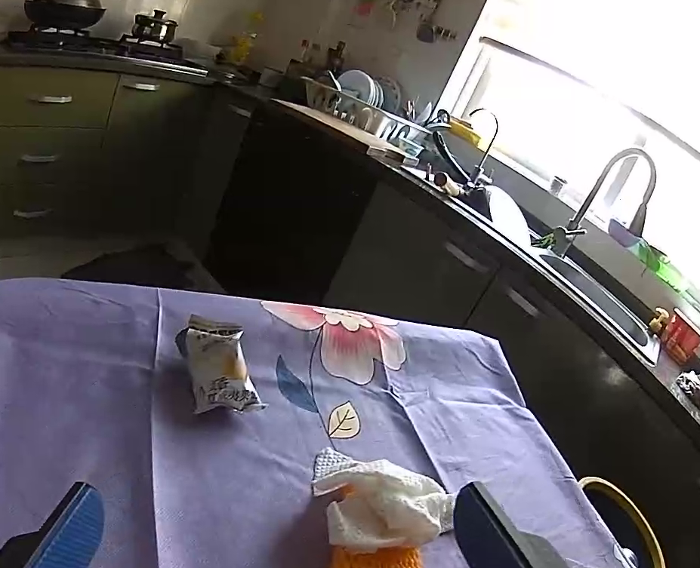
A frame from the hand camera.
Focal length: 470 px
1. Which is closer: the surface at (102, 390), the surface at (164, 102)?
surface at (102, 390)
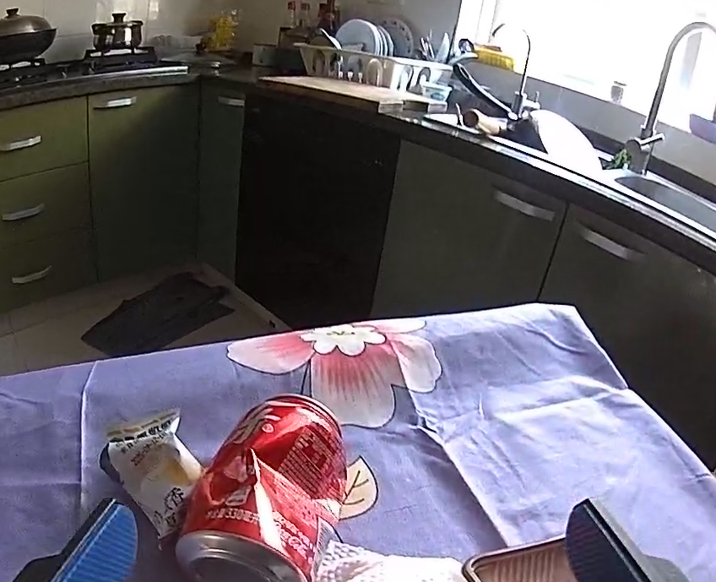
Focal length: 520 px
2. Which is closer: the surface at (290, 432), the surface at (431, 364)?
surface at (290, 432)
